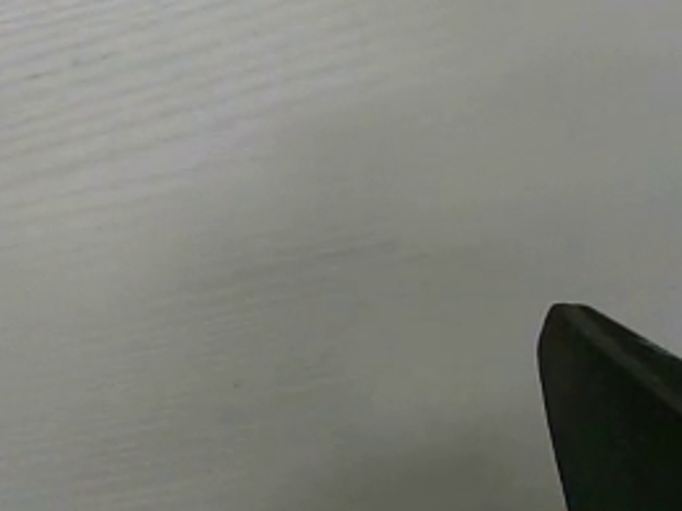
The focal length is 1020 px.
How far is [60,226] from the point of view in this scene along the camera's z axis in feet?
0.913

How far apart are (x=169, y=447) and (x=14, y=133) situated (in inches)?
3.84

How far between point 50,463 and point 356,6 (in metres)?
0.153

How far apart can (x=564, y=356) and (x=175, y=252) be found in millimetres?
161

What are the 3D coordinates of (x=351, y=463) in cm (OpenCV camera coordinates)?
(0.2, 5.7, 28.5)

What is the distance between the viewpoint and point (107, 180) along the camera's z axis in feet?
0.911

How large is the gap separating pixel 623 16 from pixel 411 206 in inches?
3.03

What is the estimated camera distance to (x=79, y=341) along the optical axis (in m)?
0.281

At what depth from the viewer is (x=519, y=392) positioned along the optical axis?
28.5cm

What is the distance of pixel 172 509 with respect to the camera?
11.24 inches

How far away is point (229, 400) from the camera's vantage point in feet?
0.930

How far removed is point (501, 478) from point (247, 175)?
0.109 meters

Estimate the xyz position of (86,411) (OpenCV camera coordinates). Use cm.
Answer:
(-7.1, 4.4, 28.3)

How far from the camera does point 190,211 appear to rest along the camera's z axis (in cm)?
27.9

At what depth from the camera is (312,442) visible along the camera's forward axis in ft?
0.934

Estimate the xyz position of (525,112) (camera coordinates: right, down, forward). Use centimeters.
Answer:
(5.0, -3.9, 27.9)

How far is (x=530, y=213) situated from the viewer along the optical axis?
28.1cm
